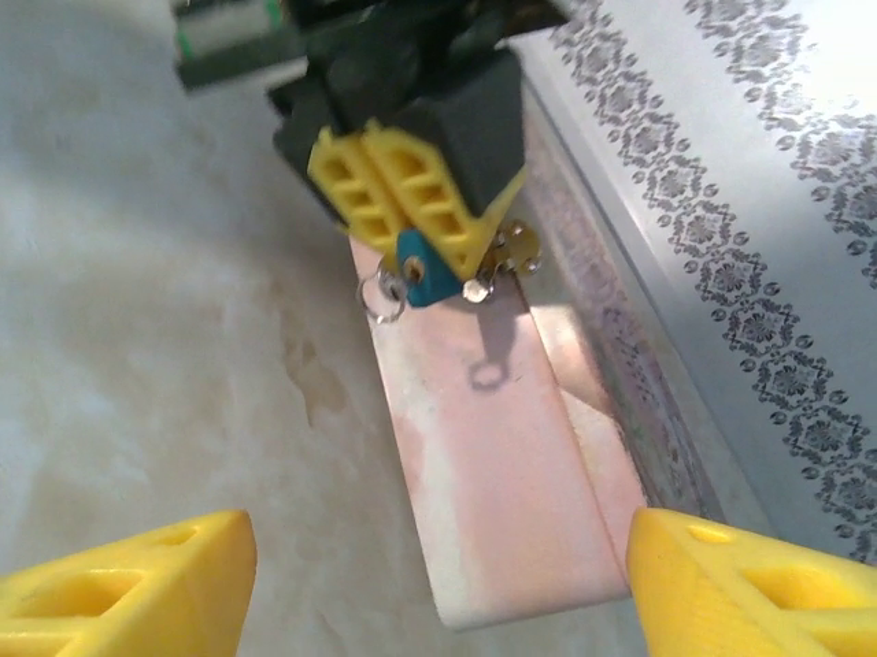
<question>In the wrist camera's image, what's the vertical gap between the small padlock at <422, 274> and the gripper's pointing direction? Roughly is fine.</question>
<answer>I'd say 15 mm up.</answer>
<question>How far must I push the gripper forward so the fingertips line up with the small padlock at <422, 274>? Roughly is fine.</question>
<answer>The small padlock at <422, 274> is 95 mm ahead.</answer>
